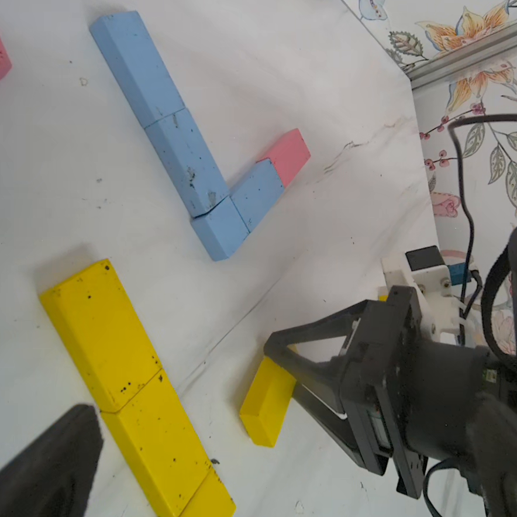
Operator: Rotating the image by a half turn, which half holds the shorter block at <121, 34>, right or left?
Robot: Right
Operator: Assuming identical actual sizes, which would cover more pixels: the pink brick at <289, 153> or the shorter block at <121, 34>?
Robot: The shorter block
Operator: If this photo were mirrored left-to-right, would the shorter block at <121, 34> appear on the left or right of the pink brick at <289, 153>?
Robot: Right
